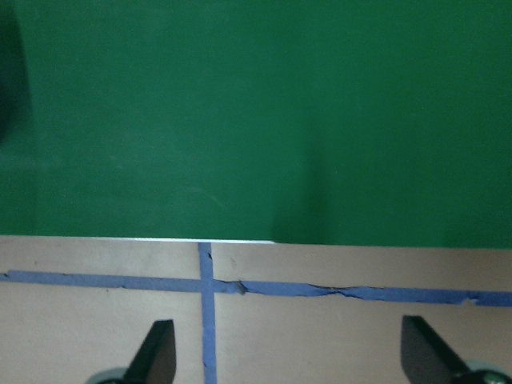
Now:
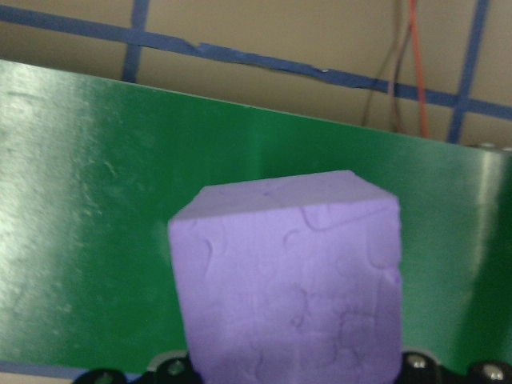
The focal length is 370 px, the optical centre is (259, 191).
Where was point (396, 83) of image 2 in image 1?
out of view
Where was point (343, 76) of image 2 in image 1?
out of view
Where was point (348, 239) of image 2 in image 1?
out of view
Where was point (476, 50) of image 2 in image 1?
out of view
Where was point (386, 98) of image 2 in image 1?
out of view
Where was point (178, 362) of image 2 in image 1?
on the gripper
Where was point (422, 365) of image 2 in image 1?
on the gripper
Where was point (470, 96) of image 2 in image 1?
out of view
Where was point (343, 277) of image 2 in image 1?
out of view
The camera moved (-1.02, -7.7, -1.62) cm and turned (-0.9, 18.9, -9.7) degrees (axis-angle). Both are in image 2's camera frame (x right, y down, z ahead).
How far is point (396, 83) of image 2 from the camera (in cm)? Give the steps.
Match in image 1: out of view, so can't triangulate
Depth ≈ 26.8 cm
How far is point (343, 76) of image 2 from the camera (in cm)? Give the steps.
Match in image 1: out of view, so can't triangulate
Depth ≈ 26.2 cm
